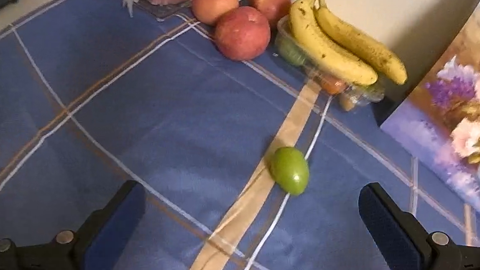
Would the red fruit @ <242, 36> have a smaller row number than the green fruit @ <288, 168> in an image array where row 0 is the top?
Answer:
yes
Picture a shutter sliding down over the image from the top. Which gets covered first: the green fruit @ <288, 168> or the red fruit @ <242, 36>?
Answer:
the red fruit
